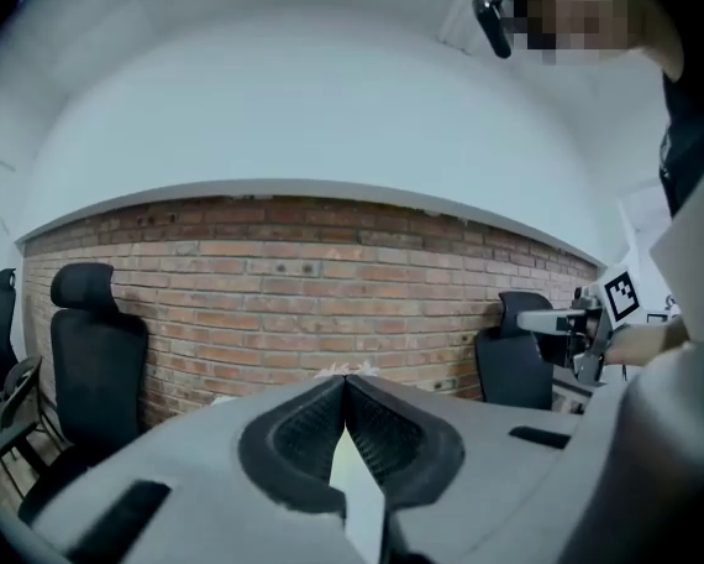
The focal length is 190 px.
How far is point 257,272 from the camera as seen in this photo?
0.56 metres

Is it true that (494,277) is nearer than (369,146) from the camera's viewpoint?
No

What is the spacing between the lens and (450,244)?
26.79 inches

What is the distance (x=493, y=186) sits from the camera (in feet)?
1.89

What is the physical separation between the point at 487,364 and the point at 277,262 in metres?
0.81

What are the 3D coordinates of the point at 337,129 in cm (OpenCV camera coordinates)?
(-3.8, -47.3, 47.9)

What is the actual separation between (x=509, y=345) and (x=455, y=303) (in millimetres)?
282

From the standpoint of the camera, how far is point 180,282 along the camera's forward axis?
0.50 meters

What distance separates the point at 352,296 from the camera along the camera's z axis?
604mm

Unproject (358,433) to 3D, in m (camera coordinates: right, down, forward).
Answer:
(0.005, 0.089, 0.091)

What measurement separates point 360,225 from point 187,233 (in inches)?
24.60

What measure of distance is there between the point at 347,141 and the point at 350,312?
0.53 metres

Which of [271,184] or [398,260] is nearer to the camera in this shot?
[271,184]

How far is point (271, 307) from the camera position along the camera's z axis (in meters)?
0.56

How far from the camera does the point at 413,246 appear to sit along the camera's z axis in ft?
2.14

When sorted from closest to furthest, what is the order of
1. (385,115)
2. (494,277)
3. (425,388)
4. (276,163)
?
(276,163)
(385,115)
(425,388)
(494,277)

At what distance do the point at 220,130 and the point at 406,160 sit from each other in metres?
0.61

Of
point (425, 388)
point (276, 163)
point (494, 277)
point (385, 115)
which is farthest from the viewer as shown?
point (494, 277)

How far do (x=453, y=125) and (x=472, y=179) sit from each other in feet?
0.86

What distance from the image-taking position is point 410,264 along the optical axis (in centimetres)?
64.6

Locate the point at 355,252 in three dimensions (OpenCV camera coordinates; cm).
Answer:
(1.1, -9.7, 61.3)

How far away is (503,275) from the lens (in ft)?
2.38

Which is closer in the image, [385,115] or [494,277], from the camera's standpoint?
[385,115]
